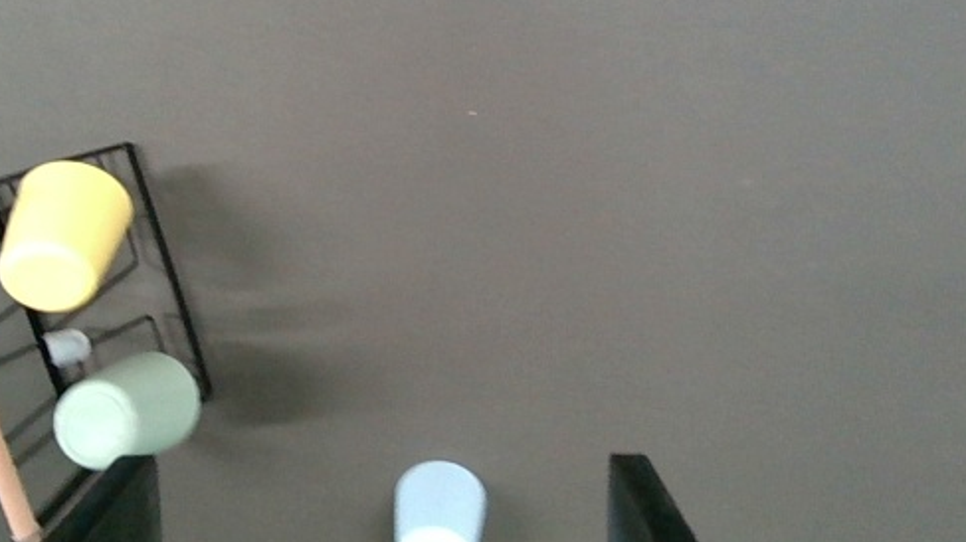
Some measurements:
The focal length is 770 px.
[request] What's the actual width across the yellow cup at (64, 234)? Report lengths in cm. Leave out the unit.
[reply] 7.0
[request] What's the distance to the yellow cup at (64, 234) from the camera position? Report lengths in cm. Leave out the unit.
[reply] 48.1
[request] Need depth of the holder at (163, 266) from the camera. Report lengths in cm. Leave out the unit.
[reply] 63.6
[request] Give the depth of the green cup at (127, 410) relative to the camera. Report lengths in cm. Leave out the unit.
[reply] 49.9
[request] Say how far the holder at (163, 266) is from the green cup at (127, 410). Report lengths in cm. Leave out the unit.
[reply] 16.3
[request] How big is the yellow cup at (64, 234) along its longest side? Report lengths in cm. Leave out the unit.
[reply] 10.8
